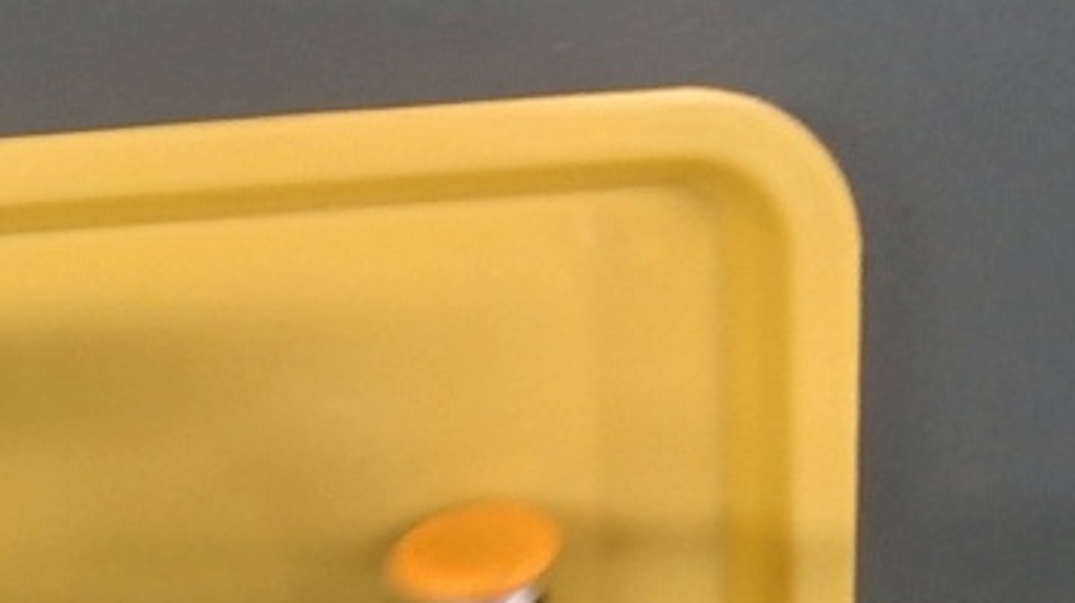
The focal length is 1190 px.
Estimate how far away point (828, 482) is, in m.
0.26
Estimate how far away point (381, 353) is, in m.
0.29
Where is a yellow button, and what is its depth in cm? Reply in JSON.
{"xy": [467, 555], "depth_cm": 27.7}
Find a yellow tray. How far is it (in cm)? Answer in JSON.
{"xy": [53, 433], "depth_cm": 29.3}
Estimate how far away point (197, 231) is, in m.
0.28
